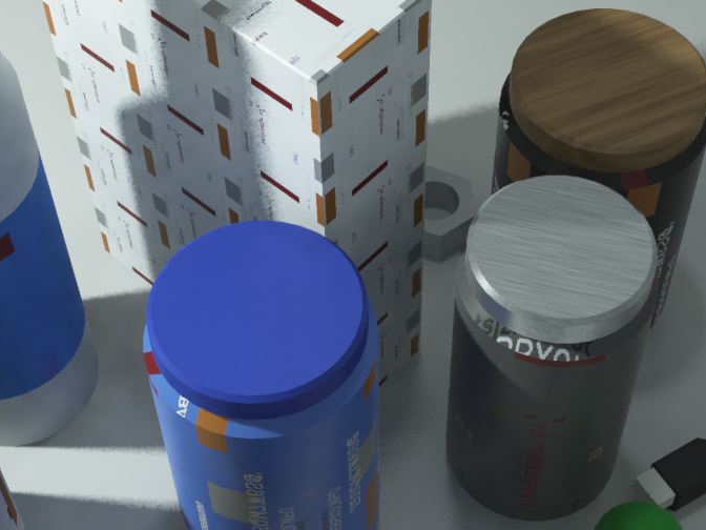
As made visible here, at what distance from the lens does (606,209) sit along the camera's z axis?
55.4cm

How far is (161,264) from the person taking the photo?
2.288 feet

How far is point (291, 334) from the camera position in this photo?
52.3cm

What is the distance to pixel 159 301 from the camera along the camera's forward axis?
53.3 cm

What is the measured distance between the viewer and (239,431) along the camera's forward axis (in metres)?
0.52

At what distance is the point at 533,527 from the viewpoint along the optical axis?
0.65 metres

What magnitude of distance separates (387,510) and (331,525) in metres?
0.07

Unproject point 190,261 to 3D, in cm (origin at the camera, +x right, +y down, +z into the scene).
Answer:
(-5.9, -0.1, 54.3)

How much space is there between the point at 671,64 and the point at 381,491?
0.727 ft

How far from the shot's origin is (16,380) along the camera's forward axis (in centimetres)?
63.4

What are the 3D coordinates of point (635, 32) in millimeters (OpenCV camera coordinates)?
(117, -96, 617)

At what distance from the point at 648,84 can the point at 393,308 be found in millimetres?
145

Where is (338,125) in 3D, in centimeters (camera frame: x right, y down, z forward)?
(-0.5, -4.9, 52.0)

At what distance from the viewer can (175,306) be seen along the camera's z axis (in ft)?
1.74

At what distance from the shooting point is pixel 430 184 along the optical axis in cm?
73.7

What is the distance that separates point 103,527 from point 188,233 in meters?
0.13

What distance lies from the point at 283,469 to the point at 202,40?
157mm
